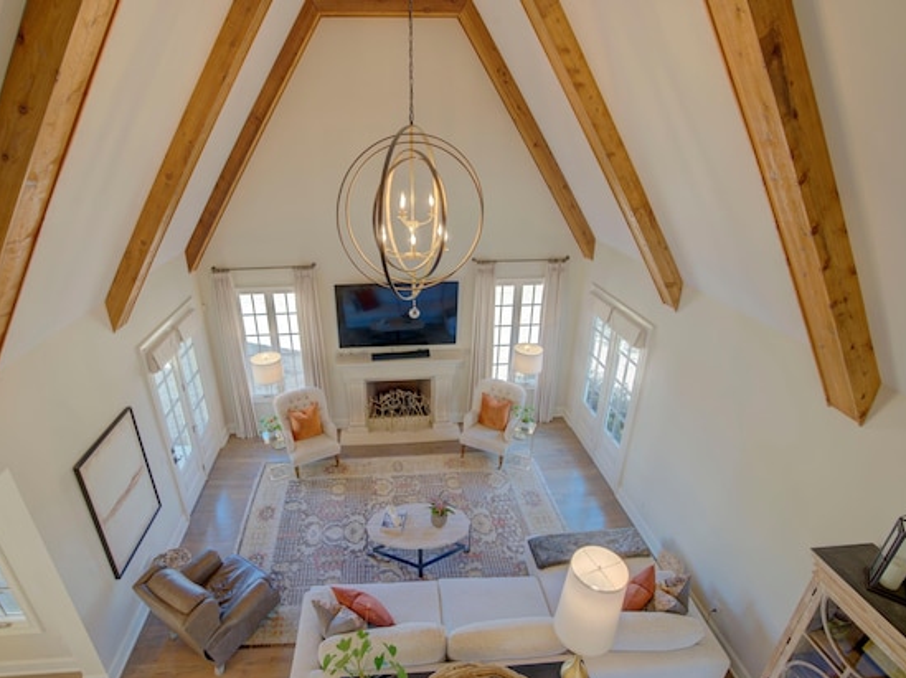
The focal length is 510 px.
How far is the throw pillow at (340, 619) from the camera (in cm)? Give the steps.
Endpoints: (318, 623), (366, 623)
True size ≈ 33.3 cm
Size in the image = 366 - 318 = 48 px
Depth = focal length × true size / size in the image = 510 × 33.3 / 48 = 353.8 cm
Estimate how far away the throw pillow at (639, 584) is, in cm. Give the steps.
Endpoints: (649, 565), (638, 611)
True size ≈ 34.2 cm
Size in the image = √((649 - 638)² + (611 - 565)²) = 47 px
Depth = focal length × true size / size in the image = 510 × 34.2 / 47 = 371.1 cm
